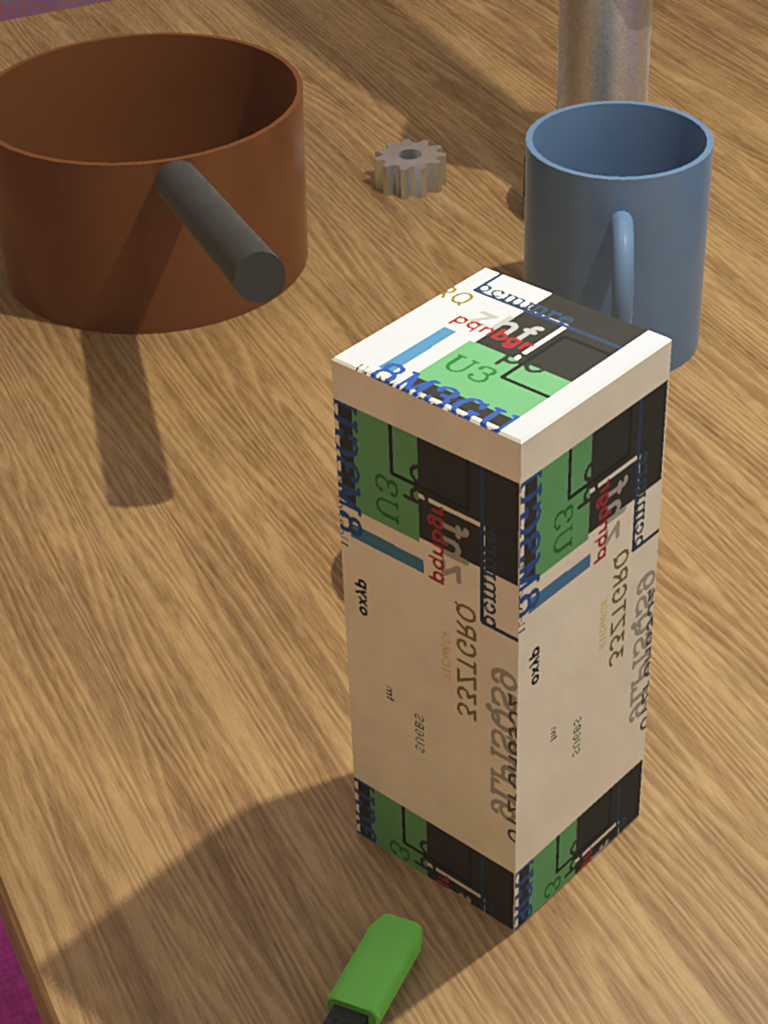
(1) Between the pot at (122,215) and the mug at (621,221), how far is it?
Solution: 0.247m
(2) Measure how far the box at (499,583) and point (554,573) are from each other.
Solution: 0.019m
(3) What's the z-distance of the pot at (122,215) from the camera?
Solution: 0.922m
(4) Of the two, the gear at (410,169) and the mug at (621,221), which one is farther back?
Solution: the gear
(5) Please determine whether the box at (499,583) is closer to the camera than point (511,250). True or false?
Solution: true
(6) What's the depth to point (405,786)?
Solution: 0.635m
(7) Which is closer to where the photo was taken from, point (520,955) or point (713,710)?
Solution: point (520,955)
